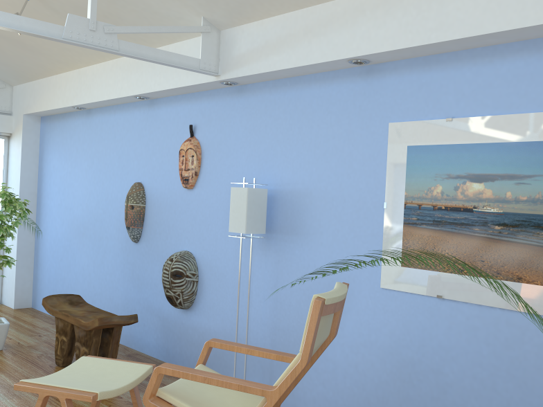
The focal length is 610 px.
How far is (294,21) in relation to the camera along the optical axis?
3.79 metres

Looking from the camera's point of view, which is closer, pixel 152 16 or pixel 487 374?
pixel 487 374

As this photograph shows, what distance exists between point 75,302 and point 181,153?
1525 millimetres

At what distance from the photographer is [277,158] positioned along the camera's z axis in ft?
13.6

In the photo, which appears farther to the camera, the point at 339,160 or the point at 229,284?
the point at 229,284

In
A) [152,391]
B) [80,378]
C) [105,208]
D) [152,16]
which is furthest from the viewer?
[105,208]

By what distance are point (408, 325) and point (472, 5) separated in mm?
1681

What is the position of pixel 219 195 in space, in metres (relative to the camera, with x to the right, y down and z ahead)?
(-0.39, -0.06, 4.61)

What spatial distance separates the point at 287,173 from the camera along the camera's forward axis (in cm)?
408

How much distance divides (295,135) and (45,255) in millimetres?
4067

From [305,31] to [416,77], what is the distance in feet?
2.56

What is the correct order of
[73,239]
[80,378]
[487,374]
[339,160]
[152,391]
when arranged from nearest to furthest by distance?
1. [152,391]
2. [487,374]
3. [80,378]
4. [339,160]
5. [73,239]

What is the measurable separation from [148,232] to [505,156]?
328 centimetres

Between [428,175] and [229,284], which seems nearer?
[428,175]

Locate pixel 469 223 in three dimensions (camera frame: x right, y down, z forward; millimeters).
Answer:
(998, 103, 3072)

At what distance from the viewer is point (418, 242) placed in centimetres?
329

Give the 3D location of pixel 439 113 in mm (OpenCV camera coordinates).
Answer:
(890, -475, 3233)

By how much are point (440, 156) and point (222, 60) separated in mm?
1818

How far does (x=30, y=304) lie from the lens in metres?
7.15

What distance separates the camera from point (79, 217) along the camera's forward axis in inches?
249

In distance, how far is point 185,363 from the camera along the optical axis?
4859 mm

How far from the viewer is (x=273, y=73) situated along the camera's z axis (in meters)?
3.98

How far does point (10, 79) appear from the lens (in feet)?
23.1
